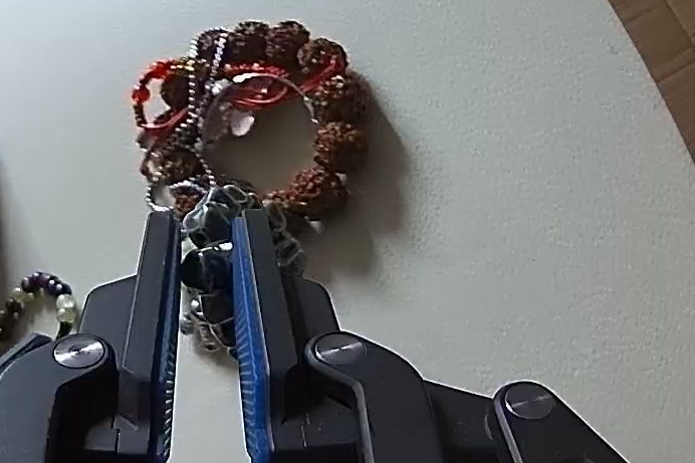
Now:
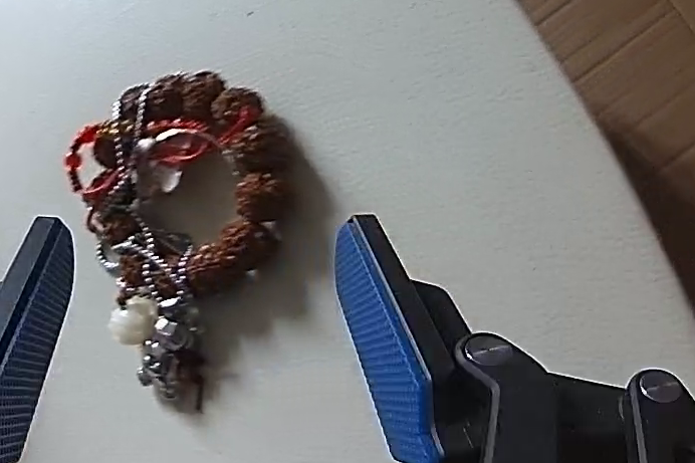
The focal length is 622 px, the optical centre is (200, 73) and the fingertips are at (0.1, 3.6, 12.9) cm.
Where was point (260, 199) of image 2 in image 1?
[341, 148]
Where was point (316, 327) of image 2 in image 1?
[380, 285]
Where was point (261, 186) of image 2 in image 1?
[343, 135]
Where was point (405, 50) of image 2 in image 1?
[491, 25]
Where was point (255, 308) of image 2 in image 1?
[317, 260]
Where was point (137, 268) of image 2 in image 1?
[194, 210]
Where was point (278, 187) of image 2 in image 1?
[359, 138]
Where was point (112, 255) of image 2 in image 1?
[167, 195]
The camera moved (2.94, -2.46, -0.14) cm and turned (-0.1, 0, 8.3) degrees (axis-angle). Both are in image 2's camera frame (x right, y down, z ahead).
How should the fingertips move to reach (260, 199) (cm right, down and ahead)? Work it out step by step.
Match in image 1: (341, 148)
Lens distortion: small
Corrected for the turn = (341, 148) rotated by (0.1, 0, -8.3) degrees = (350, 126)
Shift in x = 350 - 260 = 90 px
Pixels from centre = 350 - 200 = 150 px
Depth = (focal length · move right - pixels from centre · move ahead) / shift = (622 · 2.94 - 150 · (-0.14)) / 90 = (1828.68 - (-21)) / 90 = 1849.68 / 90 = 20.6 cm
Right of the camera = (x - centre x) · depth / focal length = (260 - 200) · 20.6 / 622 = 2.0 cm
Down from the camera = (y - centre y) · depth / focal length = (199 - 73) · 20.6 / 622 = 4.2 cm
From the fingertips = (right, down, depth) - fingertips = (2.0, 4.2, 20.6) - (0.1, 3.6, 12.9) = (1.9, 0.6, 7.7) cm
Between the fingers? no
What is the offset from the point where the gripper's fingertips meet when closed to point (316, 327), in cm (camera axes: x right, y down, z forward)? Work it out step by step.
Match in image 1: (380, 285)
Lens distortion: large, but it has little effect on this depth
Corrected for the turn = (380, 285) rotated by (0.1, 0, -8.3) degrees = (409, 256)
Shift in x = 409 - 316 = 93 px
Pixels from centre = 409 - 200 = 209 px
Depth = (focal length · move right - pixels from centre · move ahead) / shift = (622 · 2.94 - 209 · (-0.14)) / 93 = (1828.68 - (-29.26)) / 93 = 1857.94 / 93 = 20.0 cm
Right of the camera ≈ 4.0 cm
Down from the camera ≈ 8.8 cm
From the fingertips = (right, down, depth) - fingertips = (4.0, 8.8, 20.0) - (0.1, 3.6, 12.9) = (3.9, 5.2, 7.1) cm
Between the fingers? no
